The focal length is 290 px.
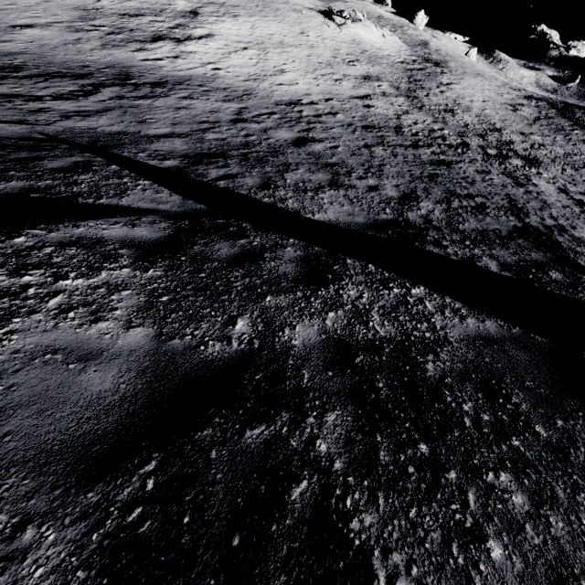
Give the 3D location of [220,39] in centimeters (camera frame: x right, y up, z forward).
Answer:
(-532, 1873, 2167)

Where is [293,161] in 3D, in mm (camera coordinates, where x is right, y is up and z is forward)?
(44, 4204, 9375)

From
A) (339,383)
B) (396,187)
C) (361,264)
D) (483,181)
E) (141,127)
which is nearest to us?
(339,383)

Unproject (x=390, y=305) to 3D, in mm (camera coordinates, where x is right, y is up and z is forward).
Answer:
(1245, -168, 3707)

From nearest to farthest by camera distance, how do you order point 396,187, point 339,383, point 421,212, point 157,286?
point 339,383
point 157,286
point 421,212
point 396,187

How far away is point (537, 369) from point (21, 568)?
415 centimetres

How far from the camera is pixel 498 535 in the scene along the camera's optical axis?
157 cm

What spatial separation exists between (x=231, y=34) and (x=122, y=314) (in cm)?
2907

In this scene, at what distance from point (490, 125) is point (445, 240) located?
841 inches

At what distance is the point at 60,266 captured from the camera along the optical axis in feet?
9.93

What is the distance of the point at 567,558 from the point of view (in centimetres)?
152

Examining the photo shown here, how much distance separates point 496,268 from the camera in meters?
5.59

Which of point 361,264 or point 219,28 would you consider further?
point 219,28

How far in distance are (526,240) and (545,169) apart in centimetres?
1270

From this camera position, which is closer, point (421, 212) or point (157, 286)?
point (157, 286)

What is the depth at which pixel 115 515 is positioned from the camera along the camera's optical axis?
1.37m

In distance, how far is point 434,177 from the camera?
10.6 metres

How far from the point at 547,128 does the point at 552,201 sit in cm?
1870

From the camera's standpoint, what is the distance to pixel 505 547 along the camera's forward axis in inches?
59.9

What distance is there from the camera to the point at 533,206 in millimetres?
9914

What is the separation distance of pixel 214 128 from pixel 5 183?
7.90 meters

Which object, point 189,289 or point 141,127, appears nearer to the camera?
point 189,289

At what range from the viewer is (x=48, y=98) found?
1120 centimetres
